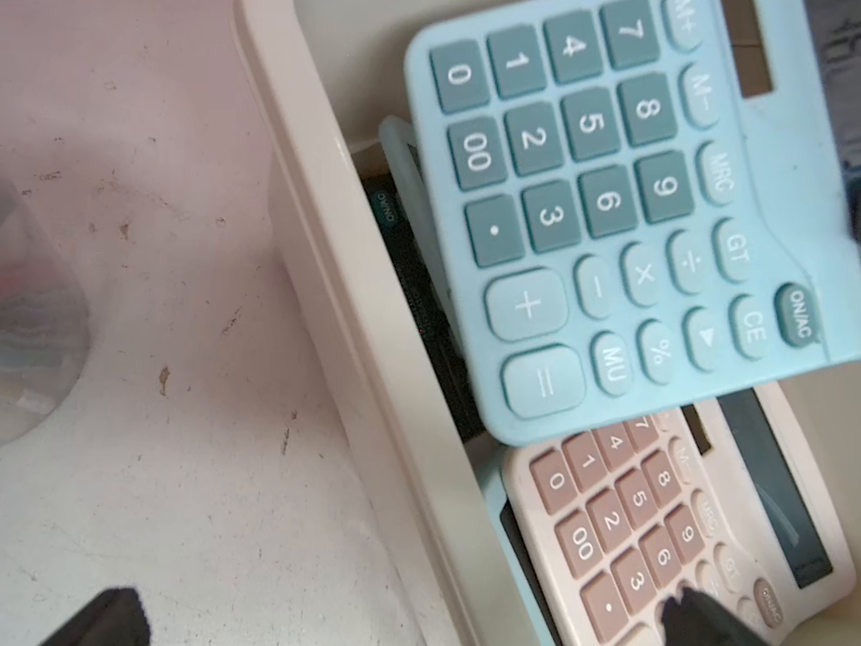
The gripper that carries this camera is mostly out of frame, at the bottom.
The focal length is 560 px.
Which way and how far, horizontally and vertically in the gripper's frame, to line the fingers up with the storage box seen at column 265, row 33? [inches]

Shift 1.2 in left and 3.3 in up.

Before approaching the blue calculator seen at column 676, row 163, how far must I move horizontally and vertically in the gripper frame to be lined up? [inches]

Move 3.3 in right and 1.9 in up.

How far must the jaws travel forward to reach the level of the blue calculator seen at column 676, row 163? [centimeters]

That'd be 10.4 cm.

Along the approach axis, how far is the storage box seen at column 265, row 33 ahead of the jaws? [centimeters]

About 7.5 cm along the axis.

